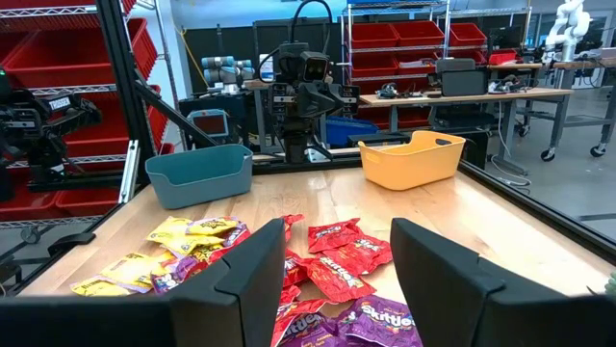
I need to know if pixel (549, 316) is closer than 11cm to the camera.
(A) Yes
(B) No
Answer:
A
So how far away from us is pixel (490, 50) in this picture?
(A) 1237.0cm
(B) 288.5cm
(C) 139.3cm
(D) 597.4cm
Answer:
B
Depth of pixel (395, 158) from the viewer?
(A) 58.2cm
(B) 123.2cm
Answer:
A
